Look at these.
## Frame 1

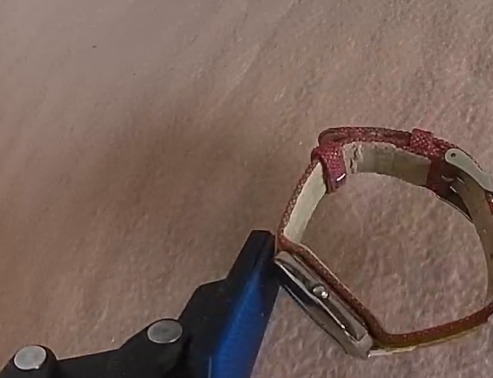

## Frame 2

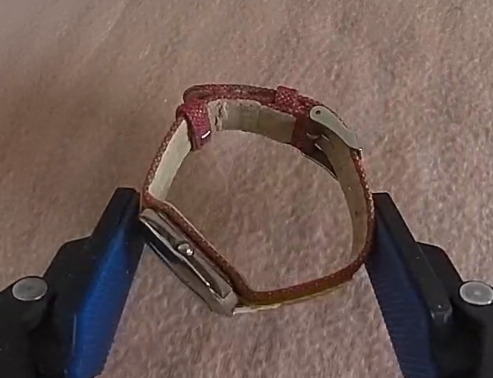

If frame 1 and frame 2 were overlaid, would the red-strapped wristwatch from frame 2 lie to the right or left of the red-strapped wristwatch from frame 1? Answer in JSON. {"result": "left"}
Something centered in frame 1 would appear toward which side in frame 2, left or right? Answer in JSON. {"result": "left"}
